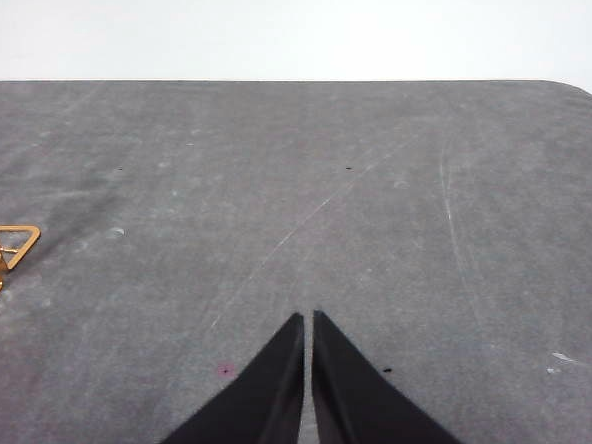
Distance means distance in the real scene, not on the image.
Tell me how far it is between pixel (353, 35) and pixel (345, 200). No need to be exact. 14 inches.
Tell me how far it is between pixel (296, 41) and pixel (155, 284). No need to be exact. 19 inches.
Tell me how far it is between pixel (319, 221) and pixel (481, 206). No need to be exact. 6 inches.
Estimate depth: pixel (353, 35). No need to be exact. 26 inches.
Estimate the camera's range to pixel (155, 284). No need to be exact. 12 inches.
